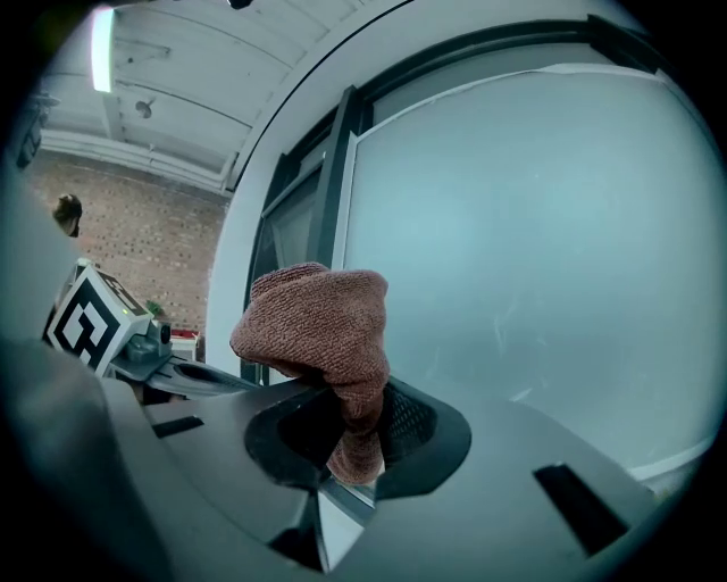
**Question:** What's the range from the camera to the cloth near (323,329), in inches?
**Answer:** ~3 in

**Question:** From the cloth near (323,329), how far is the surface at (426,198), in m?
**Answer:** ~0.50 m

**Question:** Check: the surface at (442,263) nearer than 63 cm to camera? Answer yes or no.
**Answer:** yes

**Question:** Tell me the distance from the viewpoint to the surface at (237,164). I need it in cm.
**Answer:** ~144 cm

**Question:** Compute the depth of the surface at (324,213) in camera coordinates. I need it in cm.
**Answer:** ~57 cm

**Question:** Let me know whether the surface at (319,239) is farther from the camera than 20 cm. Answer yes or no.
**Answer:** yes

